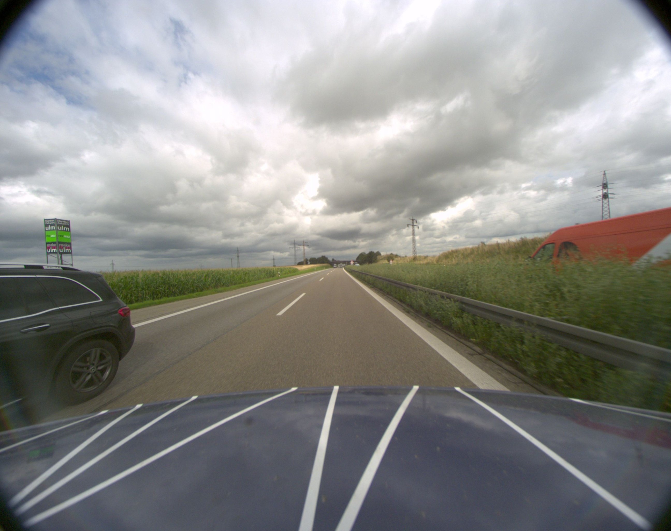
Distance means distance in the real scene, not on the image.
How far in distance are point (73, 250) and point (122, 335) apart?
114708mm

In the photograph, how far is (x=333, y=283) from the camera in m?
21.6

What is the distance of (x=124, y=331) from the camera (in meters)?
3.35

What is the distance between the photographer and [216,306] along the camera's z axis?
10.7 metres

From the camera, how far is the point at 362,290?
15.0 meters

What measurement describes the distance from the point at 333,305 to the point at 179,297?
12.4m

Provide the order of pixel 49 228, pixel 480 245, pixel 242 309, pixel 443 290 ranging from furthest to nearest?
1. pixel 49 228
2. pixel 480 245
3. pixel 242 309
4. pixel 443 290

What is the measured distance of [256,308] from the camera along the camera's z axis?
971cm

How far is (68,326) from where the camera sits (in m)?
2.80

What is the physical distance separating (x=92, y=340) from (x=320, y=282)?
20553 millimetres

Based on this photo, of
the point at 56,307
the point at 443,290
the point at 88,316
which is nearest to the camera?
the point at 56,307

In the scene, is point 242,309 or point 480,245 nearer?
point 242,309

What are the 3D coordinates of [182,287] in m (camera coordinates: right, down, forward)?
(-12.43, 1.58, 18.97)

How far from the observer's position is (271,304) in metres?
10.6

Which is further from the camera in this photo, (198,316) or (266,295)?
(266,295)

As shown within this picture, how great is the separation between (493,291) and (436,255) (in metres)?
63.2

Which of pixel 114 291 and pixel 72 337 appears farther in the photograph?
pixel 114 291

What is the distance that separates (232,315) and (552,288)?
875 centimetres

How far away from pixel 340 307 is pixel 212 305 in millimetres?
6131

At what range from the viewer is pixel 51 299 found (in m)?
2.69

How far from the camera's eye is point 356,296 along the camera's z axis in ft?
39.7

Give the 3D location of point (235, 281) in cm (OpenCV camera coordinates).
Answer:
(-1217, 155, 2825)

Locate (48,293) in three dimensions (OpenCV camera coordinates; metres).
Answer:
(-3.32, 0.29, 2.71)
